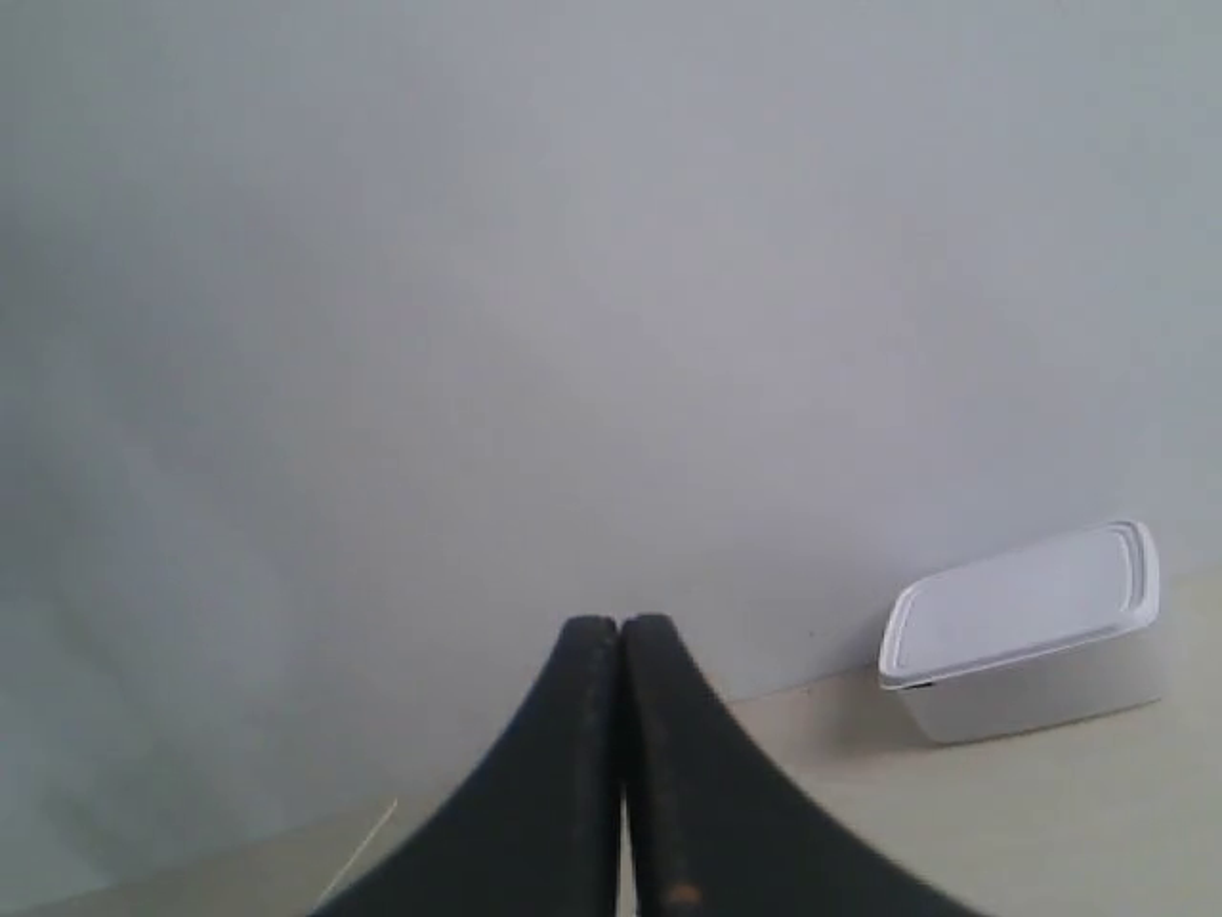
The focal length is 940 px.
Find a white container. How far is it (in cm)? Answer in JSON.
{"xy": [1041, 635], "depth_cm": 60.2}
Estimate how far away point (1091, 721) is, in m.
0.603
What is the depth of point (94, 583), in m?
1.185
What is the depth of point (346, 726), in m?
1.130
